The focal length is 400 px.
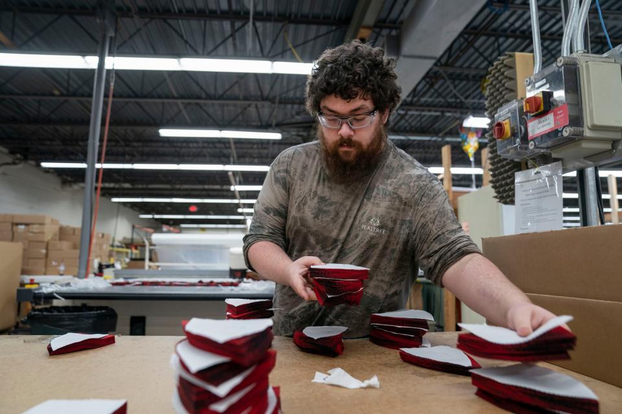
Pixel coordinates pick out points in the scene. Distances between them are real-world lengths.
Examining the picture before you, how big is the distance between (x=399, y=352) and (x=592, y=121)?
0.76 metres

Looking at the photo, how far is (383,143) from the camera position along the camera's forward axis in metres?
1.40

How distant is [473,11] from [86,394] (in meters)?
4.69

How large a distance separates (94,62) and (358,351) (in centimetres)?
520

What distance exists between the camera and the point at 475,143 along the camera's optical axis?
5.92 meters

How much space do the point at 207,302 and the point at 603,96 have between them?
9.05ft

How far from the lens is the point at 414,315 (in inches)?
43.5

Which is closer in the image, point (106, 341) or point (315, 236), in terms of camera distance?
point (106, 341)

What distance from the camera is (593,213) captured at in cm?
118

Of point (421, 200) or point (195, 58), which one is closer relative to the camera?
point (421, 200)

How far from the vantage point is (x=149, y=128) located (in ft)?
31.0

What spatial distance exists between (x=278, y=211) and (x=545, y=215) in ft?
2.72

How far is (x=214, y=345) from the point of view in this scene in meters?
0.54

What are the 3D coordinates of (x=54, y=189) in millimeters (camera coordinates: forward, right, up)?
(13195, -8470, 566)

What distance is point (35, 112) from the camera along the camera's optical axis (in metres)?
9.03

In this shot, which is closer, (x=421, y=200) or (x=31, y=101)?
(x=421, y=200)

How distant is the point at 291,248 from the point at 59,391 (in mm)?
770

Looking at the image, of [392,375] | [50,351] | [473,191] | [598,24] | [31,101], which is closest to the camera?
[392,375]

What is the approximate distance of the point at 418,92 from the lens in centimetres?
839

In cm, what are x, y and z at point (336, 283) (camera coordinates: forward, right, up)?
(88, 6, -17)

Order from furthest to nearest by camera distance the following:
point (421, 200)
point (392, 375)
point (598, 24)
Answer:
point (598, 24) > point (421, 200) > point (392, 375)

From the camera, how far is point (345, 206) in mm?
1346

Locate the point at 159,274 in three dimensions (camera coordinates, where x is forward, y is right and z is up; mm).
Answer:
(4070, -1539, -689)
